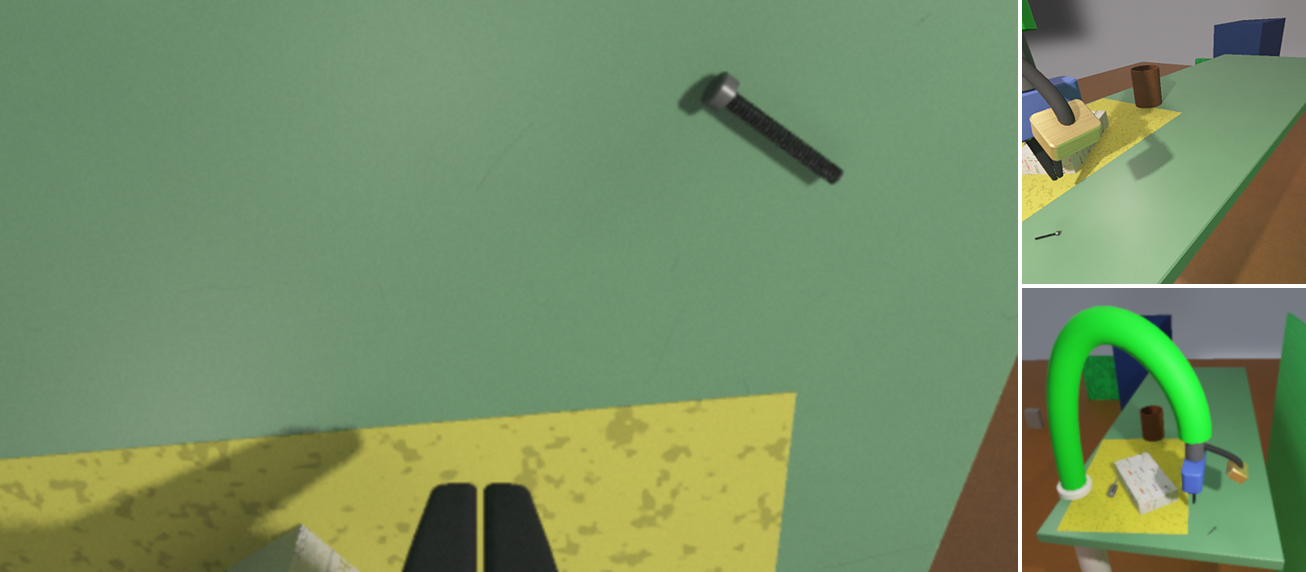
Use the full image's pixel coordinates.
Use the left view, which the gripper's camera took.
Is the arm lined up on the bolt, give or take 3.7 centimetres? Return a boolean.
False
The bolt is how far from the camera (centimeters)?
Along the camera's viewing axis, the bolt is 12.2 centimetres out.
